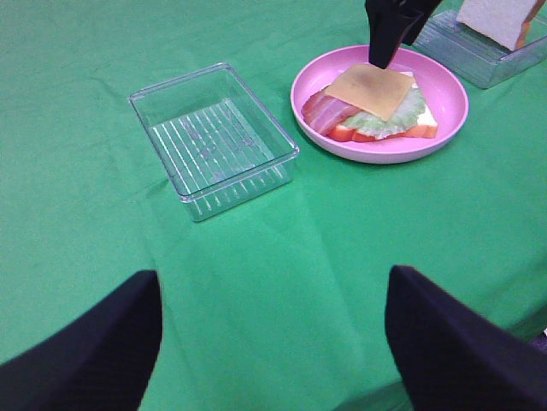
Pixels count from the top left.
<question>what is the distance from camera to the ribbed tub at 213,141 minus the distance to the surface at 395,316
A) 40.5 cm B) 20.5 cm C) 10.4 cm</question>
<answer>A) 40.5 cm</answer>
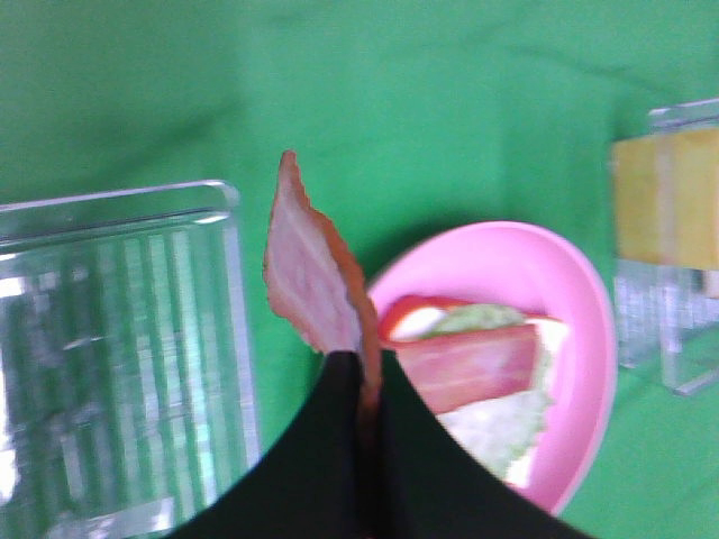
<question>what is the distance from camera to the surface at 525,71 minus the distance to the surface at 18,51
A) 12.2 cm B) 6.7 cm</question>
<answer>A) 12.2 cm</answer>
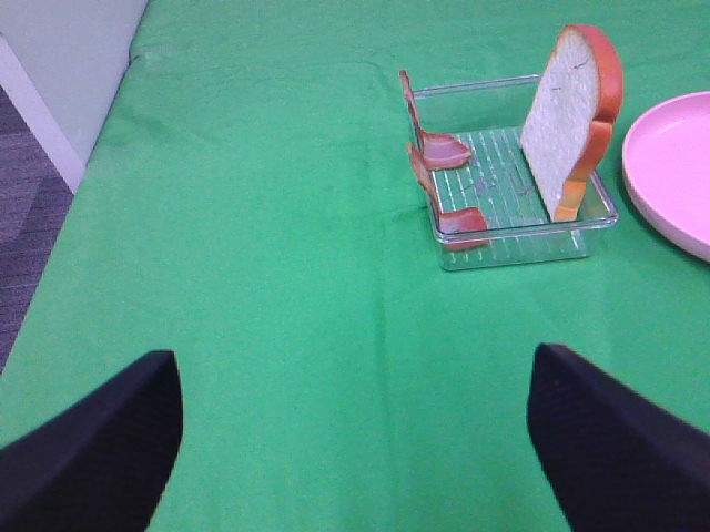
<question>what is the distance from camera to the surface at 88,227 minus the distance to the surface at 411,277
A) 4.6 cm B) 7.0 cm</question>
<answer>B) 7.0 cm</answer>
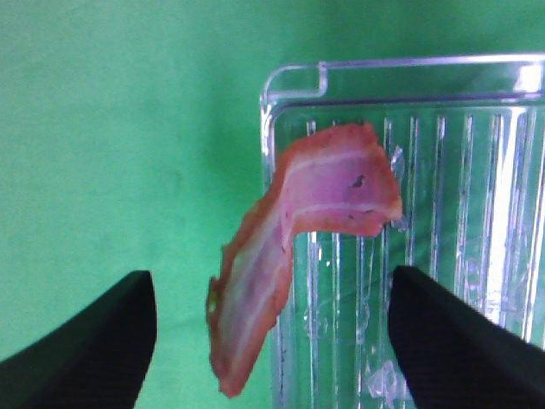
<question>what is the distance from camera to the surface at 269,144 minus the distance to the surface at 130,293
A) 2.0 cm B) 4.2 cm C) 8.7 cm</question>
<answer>C) 8.7 cm</answer>
